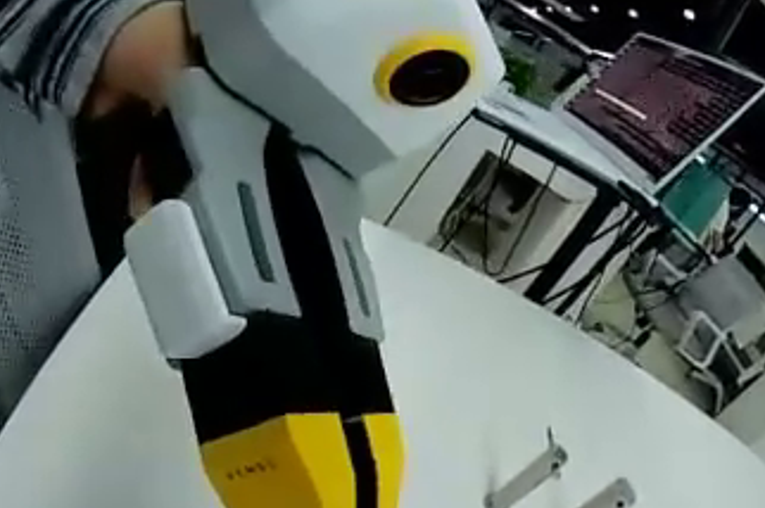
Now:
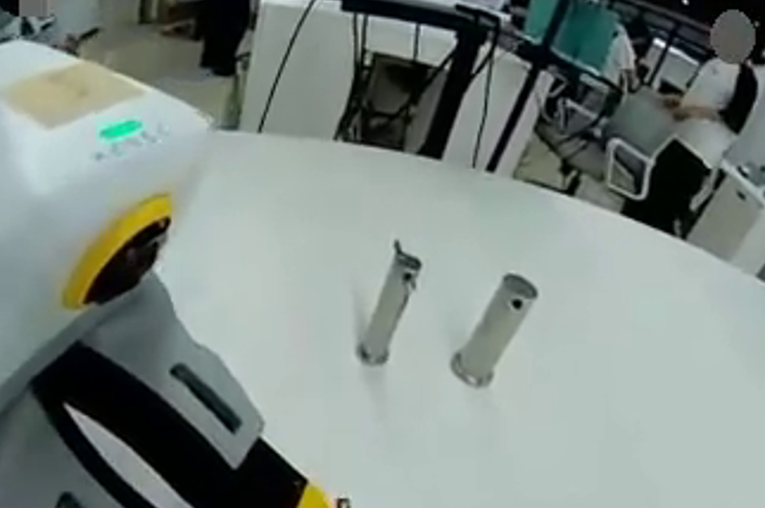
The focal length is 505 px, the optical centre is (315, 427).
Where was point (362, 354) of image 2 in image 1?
[488, 505]
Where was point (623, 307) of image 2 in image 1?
[674, 498]
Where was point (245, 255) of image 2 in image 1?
[408, 380]
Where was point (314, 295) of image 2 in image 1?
[458, 438]
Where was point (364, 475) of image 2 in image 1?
out of view
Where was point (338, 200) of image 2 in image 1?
[481, 343]
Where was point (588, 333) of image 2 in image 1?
out of view
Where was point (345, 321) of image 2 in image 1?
[478, 470]
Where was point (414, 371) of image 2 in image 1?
out of view
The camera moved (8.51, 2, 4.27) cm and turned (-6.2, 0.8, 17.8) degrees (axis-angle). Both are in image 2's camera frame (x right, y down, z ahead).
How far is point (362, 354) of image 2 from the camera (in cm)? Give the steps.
Same point in image 1: (488, 505)
Lens distortion: too large to triangulate
Estimated depth ≈ 26.5 cm
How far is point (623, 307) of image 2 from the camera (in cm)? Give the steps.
Same point in image 1: (674, 498)
Lens distortion: too large to triangulate
Estimated depth ≈ 37.6 cm
